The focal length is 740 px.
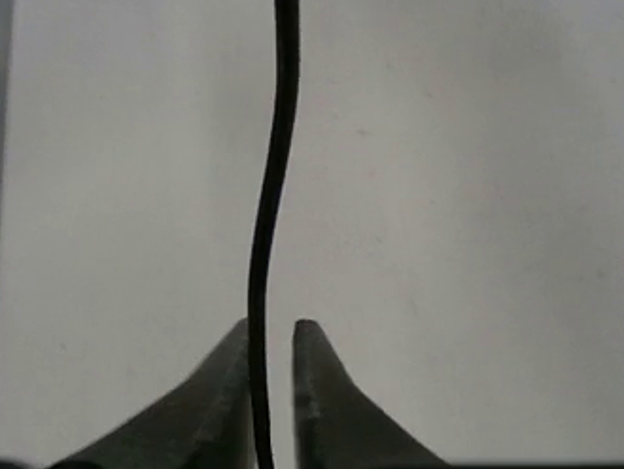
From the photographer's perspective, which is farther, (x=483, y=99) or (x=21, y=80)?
(x=21, y=80)

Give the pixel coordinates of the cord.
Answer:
(278, 133)

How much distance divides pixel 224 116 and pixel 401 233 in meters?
0.12

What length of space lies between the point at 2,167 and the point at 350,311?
0.22m

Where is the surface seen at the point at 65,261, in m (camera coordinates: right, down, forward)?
(-0.130, 0.015, 0.389)

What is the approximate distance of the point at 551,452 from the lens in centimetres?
32.0

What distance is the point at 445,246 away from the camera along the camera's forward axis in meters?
0.37

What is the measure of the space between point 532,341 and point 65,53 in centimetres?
32.3

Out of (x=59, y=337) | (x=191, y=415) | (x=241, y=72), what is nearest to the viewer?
(x=191, y=415)

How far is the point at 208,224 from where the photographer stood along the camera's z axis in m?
0.39

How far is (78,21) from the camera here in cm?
47.0

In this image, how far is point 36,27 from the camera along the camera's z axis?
1.547ft

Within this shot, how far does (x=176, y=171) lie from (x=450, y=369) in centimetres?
18.2

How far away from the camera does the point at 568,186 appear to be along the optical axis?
1.249 ft

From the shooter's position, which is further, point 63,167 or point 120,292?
point 63,167

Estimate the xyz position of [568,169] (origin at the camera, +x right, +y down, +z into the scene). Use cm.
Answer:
(13.3, -3.4, 38.6)

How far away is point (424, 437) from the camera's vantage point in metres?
0.33

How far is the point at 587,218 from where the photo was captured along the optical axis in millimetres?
371
